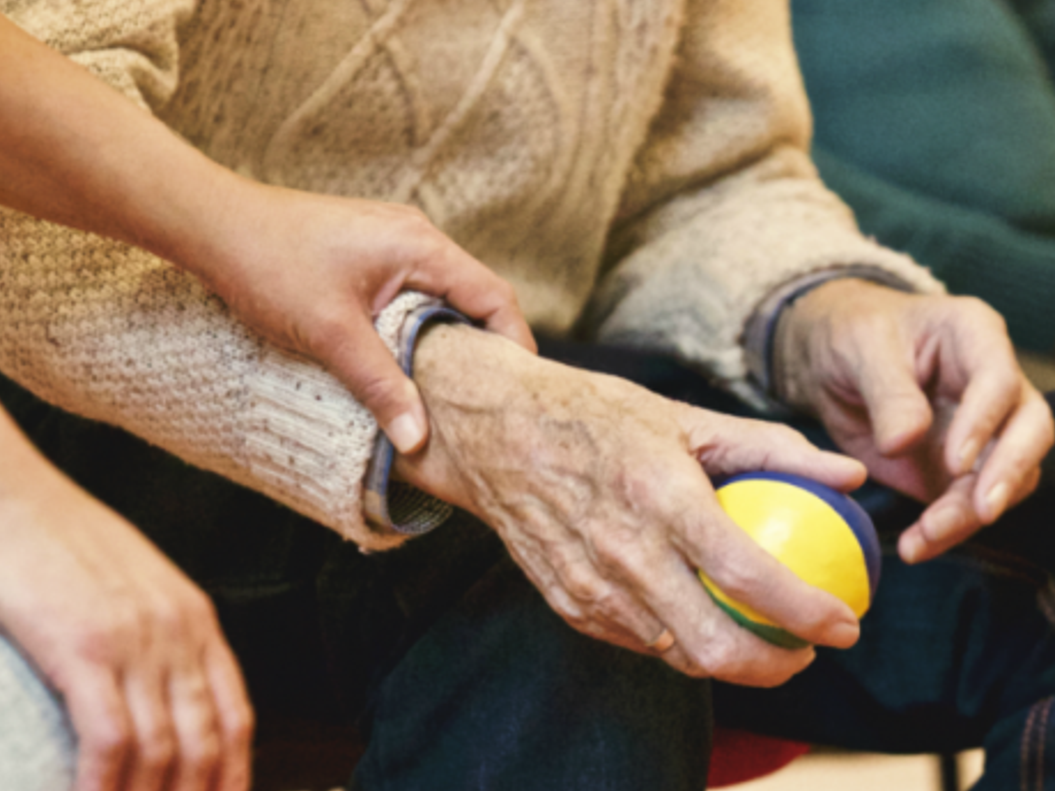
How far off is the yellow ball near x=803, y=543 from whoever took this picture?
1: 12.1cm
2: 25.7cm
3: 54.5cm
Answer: 3
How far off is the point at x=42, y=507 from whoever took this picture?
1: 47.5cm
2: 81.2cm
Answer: 1
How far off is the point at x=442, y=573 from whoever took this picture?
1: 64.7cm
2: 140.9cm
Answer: 1
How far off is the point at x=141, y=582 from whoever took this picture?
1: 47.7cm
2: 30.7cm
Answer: 1
